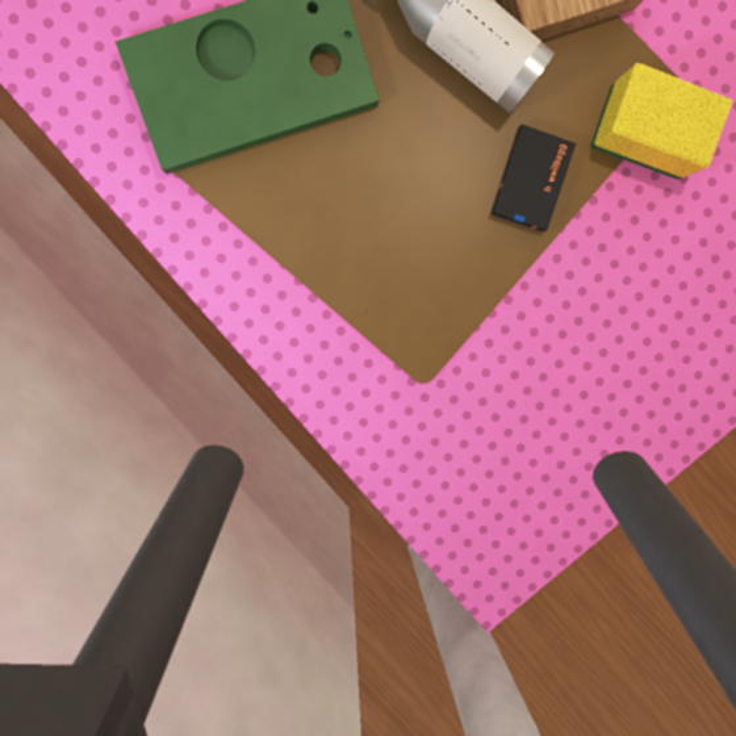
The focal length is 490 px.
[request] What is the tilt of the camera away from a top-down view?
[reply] 6°
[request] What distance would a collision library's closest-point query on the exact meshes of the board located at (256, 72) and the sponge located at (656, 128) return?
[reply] 201 mm
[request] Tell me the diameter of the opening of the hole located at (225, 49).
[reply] 50 mm
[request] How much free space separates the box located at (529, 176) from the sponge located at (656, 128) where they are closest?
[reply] 19 mm
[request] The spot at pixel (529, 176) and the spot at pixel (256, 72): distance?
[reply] 257 mm
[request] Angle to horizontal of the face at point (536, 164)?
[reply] 0°
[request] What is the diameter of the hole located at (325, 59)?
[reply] 28 mm
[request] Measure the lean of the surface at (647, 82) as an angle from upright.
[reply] 90°
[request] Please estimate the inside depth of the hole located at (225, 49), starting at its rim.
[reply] 8 mm
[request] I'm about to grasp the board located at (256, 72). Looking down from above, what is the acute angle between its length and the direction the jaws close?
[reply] 19°
